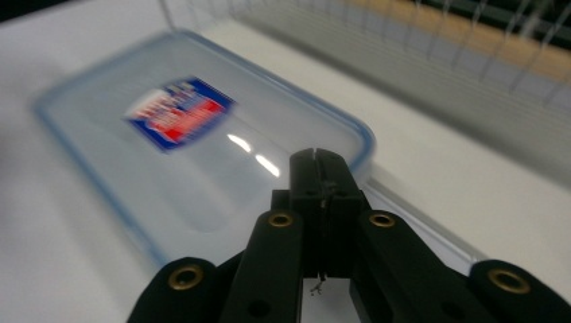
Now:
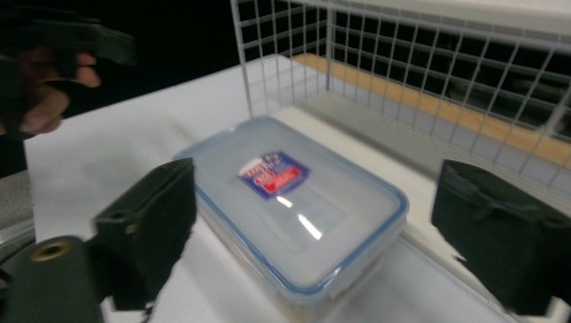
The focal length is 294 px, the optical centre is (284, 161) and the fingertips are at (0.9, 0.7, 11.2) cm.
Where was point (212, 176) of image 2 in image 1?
[86, 120]
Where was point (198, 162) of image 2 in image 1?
[71, 100]
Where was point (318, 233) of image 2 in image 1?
[243, 196]
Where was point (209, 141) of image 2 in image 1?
[91, 69]
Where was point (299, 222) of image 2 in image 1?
[215, 180]
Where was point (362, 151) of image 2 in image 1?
[321, 73]
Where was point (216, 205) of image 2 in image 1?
[88, 164]
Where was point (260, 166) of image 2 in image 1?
[159, 101]
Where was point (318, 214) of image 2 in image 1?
[246, 166]
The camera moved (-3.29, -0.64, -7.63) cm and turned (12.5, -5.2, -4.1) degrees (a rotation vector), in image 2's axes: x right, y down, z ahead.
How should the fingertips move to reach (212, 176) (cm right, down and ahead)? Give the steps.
Same point in image 1: (86, 120)
Lens distortion: small
With the camera's turn undone = (86, 120) rotated by (-12.5, 5.2, 4.1) degrees = (125, 173)
Shift in x = 125 - 212 = -87 px
Pixels from centre = 125 - 284 = -159 px
Depth = (focal length * move right - pixels from centre * move ahead) / shift = (294 * (-3.29) - (-159) * (-7.63)) / (-87) = (-967.26 - 1213.17) / (-87) = -2180.43 / (-87) = 25.1 cm
Right of the camera = (x - centre x) * depth / focal length = (212 - 284) * 25.1 / 294 = -6.1 cm
Down from the camera = (y - centre y) * depth / focal length = (176 - 161) * 25.1 / 294 = 1.3 cm
Offset = (right, down, depth) - fingertips = (-6.1, 1.3, 25.1) - (0.9, 0.7, 11.2) = (-7.0, 0.6, 13.9) cm
Between the fingers? no
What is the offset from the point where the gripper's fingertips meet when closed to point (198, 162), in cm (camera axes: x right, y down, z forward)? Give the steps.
Same point in image 1: (71, 100)
Lens distortion: small
With the camera's turn undone = (71, 100) rotated by (-12.5, 5.2, 4.1) degrees = (116, 154)
Shift in x = 116 - 198 = -82 px
Pixels from centre = 116 - 284 = -168 px
Depth = (focal length * move right - pixels from centre * move ahead) / shift = (294 * (-3.29) - (-168) * (-7.63)) / (-82) = (-967.26 - 1281.84) / (-82) = -2249.1 / (-82) = 27.4 cm
Right of the camera = (x - centre x) * depth / focal length = (198 - 284) * 27.4 / 294 = -8.0 cm
Down from the camera = (y - centre y) * depth / focal length = (162 - 161) * 27.4 / 294 = 0.1 cm
Offset = (right, down, depth) - fingertips = (-8.0, 0.1, 27.4) - (0.9, 0.7, 11.2) = (-8.9, -0.6, 16.2) cm
Between the fingers? no
